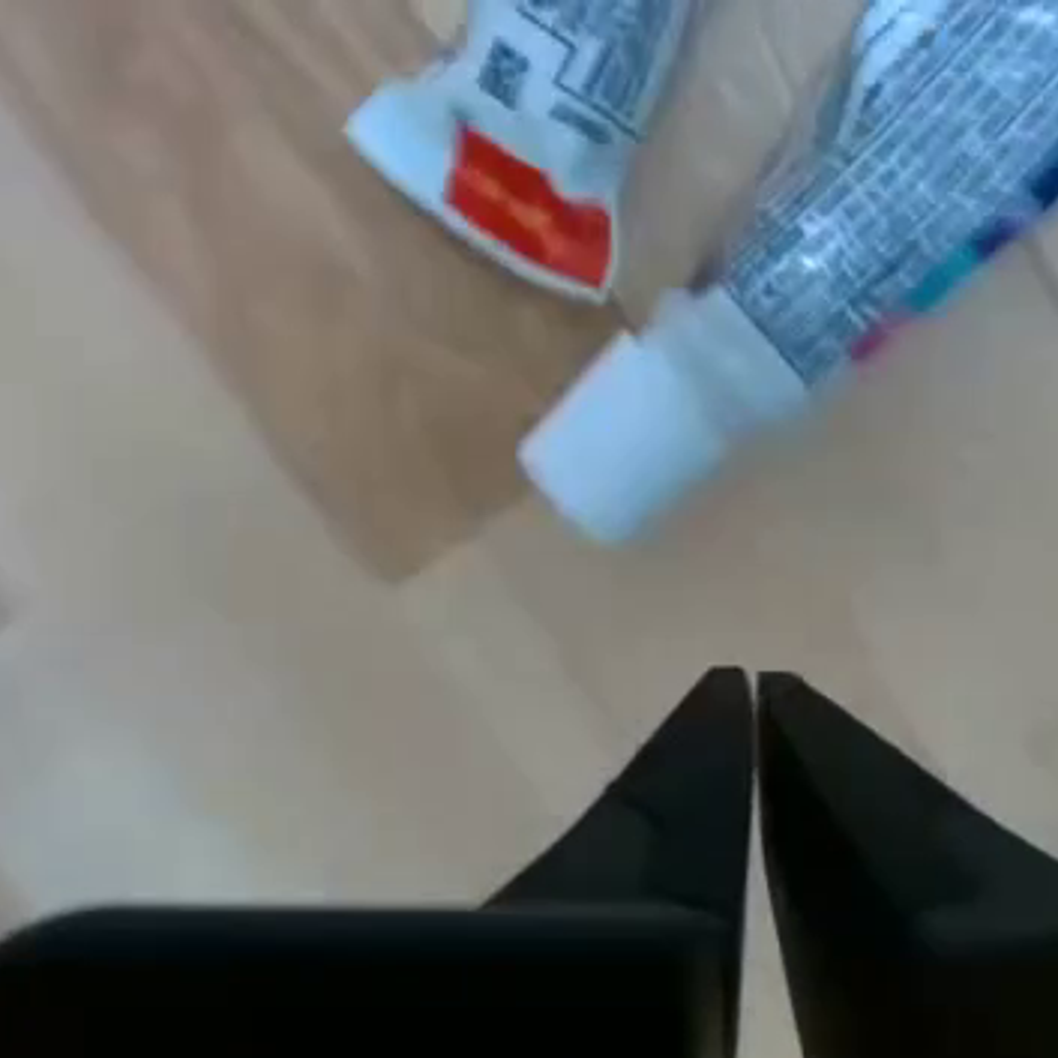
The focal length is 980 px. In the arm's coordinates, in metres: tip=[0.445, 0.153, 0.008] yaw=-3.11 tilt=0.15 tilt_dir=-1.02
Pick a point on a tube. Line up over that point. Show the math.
Tube: pixel (996, 91)
Spot straight below the gripper: (751, 661)
Gap right in the picture: about 0.021 m
Gap up in the picture: about 0.063 m
Picture right, in the arm's axes = (cos(yaw), sin(yaw)) = (cos(-3.11), sin(-3.11)) = (-1.000, -0.032)
Picture up, in the arm's axes = (-sin(yaw), cos(yaw)) = (0.032, -1.000)
Move = gap right * picture right + gap up * picture up = 0.021 * (-1.000, -0.032) + 0.063 * (0.032, -1.000) = (-0.019, -0.064) m
Target = tip + move = (0.445, 0.153) + (-0.019, -0.064) = (0.426, 0.089) m
Length of the move = sqrt((-0.019)^2 + (-0.064)^2) = 0.067 m
Lined up already (within 0.02 m)? 0.067 >= 0.02, so no
